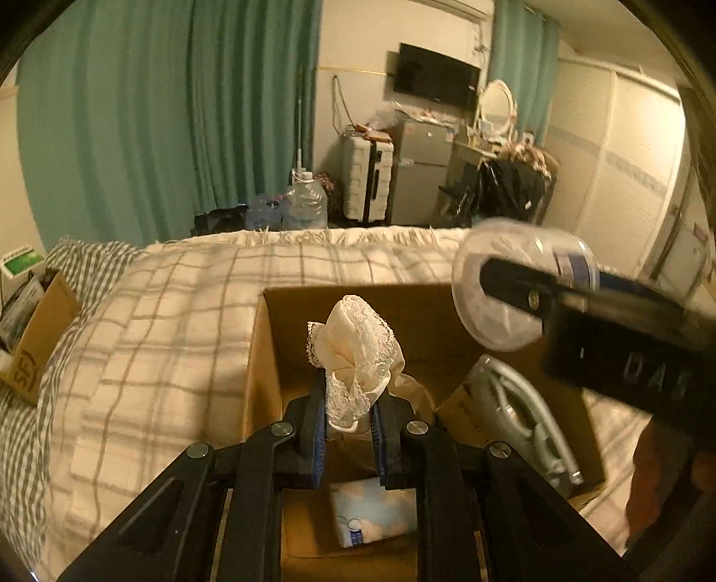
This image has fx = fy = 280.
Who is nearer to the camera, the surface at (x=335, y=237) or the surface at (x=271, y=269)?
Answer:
surface at (x=271, y=269)
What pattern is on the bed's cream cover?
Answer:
It has a plaid pattern of brownish lines on a cream background.
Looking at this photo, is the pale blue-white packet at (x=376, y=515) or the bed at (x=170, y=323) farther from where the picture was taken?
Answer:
bed
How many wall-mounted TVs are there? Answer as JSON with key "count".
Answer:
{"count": 1}
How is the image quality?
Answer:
Somewhat soft and grainy
